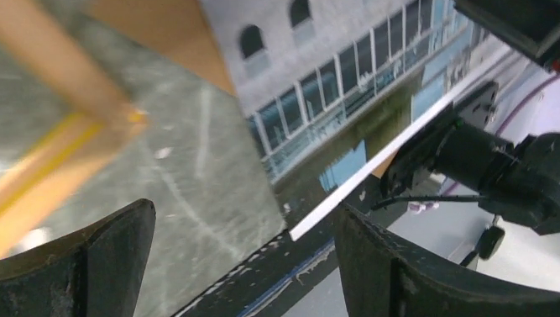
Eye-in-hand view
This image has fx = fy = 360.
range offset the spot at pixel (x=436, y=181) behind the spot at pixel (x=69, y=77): 311 mm.
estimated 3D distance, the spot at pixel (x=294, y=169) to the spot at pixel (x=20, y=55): 194 mm.
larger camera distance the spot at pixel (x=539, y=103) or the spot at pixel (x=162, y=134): The spot at pixel (x=539, y=103).
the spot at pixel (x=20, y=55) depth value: 135 mm.
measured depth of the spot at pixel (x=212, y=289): 290 mm.
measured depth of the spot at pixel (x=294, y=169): 285 mm.
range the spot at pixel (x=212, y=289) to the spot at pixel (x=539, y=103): 606 mm.
